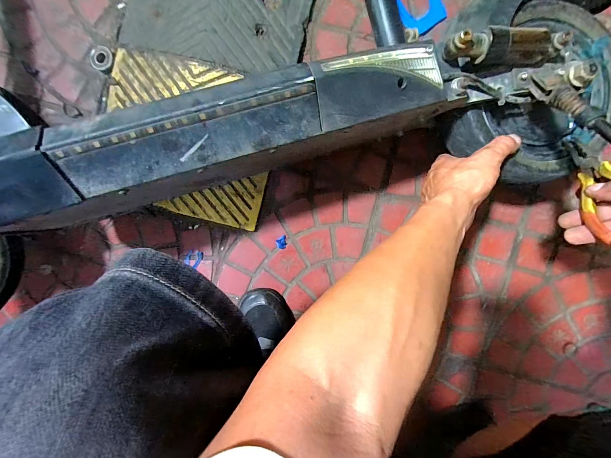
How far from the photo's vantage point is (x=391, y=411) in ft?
0.550

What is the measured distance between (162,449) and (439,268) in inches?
8.77

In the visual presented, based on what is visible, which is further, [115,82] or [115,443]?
[115,82]

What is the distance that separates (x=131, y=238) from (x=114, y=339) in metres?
0.466

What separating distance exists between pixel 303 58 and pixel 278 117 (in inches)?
10.88

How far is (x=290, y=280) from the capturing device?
51.5 centimetres

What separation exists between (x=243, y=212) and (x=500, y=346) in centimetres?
51.8

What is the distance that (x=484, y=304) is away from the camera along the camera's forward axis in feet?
1.663

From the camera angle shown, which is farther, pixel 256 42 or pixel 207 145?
pixel 256 42

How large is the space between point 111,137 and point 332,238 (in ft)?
1.163

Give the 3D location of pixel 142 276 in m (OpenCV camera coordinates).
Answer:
(-0.087, 0.026, 0.151)

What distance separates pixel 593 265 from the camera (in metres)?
0.490

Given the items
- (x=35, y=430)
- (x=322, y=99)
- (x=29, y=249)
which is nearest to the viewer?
(x=35, y=430)

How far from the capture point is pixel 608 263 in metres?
0.489

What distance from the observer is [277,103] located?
274mm

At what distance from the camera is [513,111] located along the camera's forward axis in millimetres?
362

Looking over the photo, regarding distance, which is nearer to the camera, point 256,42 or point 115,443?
point 115,443

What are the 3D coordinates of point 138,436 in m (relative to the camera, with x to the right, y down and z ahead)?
(-0.064, 0.080, 0.109)

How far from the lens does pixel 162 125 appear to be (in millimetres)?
265

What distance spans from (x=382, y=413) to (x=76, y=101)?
2.178 ft

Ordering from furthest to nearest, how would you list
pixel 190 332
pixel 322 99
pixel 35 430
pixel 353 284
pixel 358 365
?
pixel 322 99 > pixel 353 284 > pixel 358 365 > pixel 190 332 > pixel 35 430

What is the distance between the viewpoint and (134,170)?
286 mm

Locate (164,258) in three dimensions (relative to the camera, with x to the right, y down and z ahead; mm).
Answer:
(-80, 17, 161)
